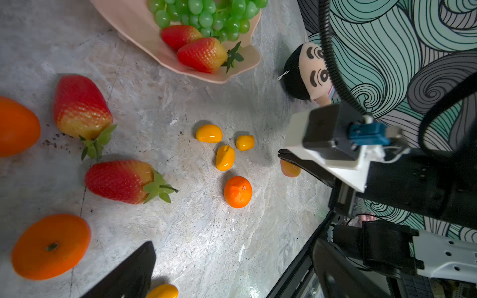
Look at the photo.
Given the paler strawberry at (82, 114), is the red strawberry at (178, 35) left or right of it in the image?
right
If the red strawberry at (178, 35) stays put, does the paler strawberry at (82, 114) need a nudge closer to the camera or farther from the camera to meet it?
farther
If the robot picked up the paler strawberry at (82, 114), which way would it have to carry it in the image to reach the red strawberry at (178, 35), down or up?
up
